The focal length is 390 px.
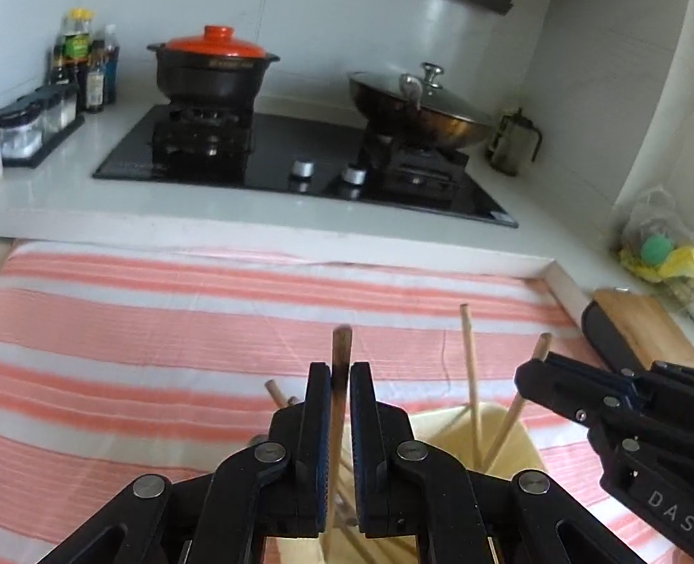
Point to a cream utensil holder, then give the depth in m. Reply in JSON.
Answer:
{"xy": [518, 439], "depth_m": 0.239}

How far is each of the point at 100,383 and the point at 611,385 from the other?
0.386 meters

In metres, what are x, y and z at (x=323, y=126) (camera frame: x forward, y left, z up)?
(0.903, 0.056, 0.379)

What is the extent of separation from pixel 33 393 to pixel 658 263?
40.77 inches

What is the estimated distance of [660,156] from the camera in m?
0.661

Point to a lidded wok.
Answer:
(423, 102)

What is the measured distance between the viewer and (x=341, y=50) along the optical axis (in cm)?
87.5

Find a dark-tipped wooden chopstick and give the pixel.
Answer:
[340, 356]

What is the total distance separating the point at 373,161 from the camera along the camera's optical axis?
76.9cm

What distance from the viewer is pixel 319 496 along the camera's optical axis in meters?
0.073

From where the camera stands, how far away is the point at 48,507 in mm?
200

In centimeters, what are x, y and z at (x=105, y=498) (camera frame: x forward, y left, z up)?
(22.8, 18.6, -17.0)

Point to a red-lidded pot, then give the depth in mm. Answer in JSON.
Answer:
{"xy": [213, 64], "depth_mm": 545}

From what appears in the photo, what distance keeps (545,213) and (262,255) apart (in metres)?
0.686

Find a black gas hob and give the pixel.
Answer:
[302, 159]

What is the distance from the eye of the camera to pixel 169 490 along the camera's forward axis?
0.064 meters

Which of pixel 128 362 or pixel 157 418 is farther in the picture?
pixel 128 362

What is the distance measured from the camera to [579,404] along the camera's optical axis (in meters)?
0.132

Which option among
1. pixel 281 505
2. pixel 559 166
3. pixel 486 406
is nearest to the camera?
pixel 281 505

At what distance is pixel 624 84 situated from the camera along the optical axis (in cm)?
65.6

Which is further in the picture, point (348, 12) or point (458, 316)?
point (348, 12)

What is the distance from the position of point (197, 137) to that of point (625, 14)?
1020 mm
